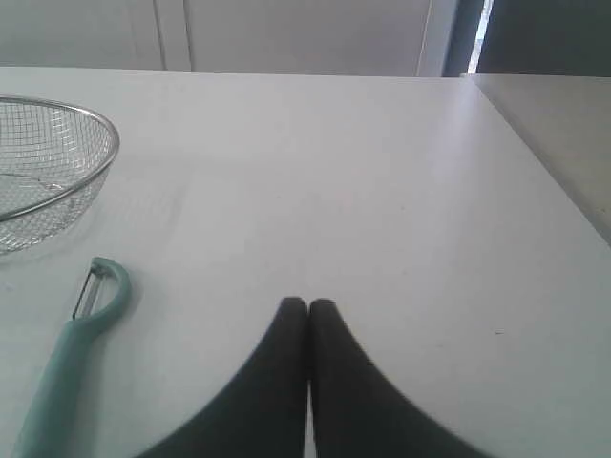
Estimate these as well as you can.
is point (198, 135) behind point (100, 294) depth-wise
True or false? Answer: True.
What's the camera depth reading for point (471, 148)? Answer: Close to 21 in.
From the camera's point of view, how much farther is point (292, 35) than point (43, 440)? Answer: Point (292, 35) is farther by 35 in.
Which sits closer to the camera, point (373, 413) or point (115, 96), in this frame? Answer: Should be point (373, 413).
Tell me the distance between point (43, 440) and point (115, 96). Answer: Close to 19 in.
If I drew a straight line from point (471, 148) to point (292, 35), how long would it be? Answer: Estimated: 28 in.
